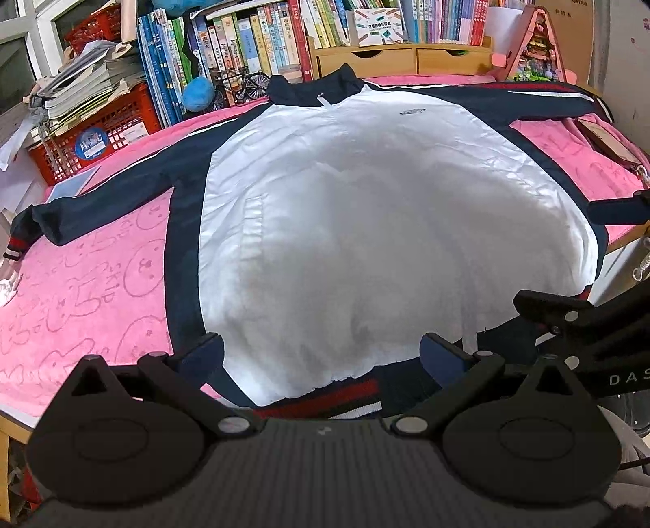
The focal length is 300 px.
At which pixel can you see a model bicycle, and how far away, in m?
[240,87], 0.579 m

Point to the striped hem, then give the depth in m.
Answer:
(349,392), 0.183 m

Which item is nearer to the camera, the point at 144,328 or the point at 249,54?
the point at 144,328

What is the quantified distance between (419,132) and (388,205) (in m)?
0.172

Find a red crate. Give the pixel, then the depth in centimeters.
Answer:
[102,130], 49.5 centimeters

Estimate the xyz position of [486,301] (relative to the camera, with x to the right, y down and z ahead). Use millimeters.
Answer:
(110, 26, 185)

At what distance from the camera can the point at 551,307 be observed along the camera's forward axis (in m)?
0.113

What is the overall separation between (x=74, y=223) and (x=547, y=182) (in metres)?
0.627

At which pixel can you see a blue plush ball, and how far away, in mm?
(198, 94), 506 mm

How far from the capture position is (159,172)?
0.336 metres

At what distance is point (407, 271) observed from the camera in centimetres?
20.0

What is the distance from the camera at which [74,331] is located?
210 millimetres

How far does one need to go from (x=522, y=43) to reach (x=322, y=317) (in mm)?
695

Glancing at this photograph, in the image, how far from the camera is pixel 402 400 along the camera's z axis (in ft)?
0.588

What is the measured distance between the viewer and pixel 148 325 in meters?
0.207

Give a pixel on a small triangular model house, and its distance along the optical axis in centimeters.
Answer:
[536, 45], 41.0 centimeters

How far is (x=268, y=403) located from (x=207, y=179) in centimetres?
26.2

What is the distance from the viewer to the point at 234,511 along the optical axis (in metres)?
0.035

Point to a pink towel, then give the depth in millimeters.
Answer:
(81,293), 244 millimeters

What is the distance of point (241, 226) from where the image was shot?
245 mm

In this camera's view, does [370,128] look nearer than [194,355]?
No

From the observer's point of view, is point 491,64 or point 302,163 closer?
point 302,163

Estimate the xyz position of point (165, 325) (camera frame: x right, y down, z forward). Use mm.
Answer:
(-121, 48, 205)
